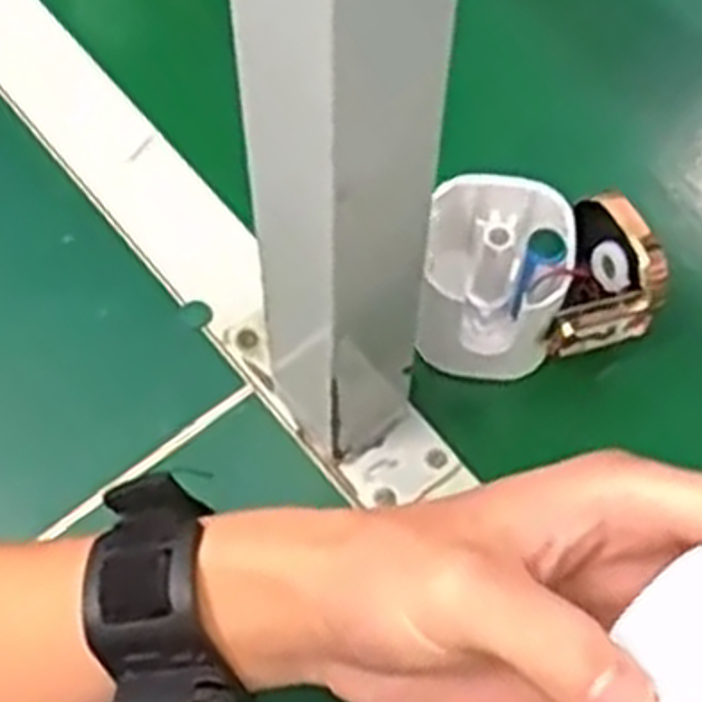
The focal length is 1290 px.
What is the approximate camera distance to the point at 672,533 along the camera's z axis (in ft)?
1.009

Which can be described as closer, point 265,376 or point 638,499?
point 638,499

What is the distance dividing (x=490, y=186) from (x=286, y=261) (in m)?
0.128

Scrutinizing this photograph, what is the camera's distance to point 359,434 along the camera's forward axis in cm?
49.1

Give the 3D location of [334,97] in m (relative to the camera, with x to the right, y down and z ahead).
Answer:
(-0.004, -0.056, 0.285)

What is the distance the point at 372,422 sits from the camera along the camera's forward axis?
490 millimetres

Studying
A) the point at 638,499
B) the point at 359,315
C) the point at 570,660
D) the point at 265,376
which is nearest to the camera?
the point at 570,660

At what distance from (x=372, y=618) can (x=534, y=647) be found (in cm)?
4.9

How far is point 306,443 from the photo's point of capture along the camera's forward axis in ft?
1.632

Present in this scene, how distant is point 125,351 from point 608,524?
25.6 cm

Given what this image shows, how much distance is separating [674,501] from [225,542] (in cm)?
12.0

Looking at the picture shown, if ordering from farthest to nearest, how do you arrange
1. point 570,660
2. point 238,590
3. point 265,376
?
1. point 265,376
2. point 238,590
3. point 570,660

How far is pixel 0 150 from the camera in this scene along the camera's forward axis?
0.544 m

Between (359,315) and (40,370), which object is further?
(40,370)

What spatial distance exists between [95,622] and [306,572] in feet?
0.211

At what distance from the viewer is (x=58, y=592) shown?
369mm

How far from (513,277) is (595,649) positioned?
24.1 centimetres

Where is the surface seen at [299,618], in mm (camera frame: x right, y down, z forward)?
(-13, 69, 337)

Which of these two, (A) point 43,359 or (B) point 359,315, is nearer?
(B) point 359,315

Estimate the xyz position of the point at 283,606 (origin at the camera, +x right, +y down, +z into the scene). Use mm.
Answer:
(-18, 66, 339)

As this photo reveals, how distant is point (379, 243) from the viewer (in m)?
0.365

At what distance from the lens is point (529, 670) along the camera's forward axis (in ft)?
0.895

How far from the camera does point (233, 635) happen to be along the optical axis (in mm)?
349
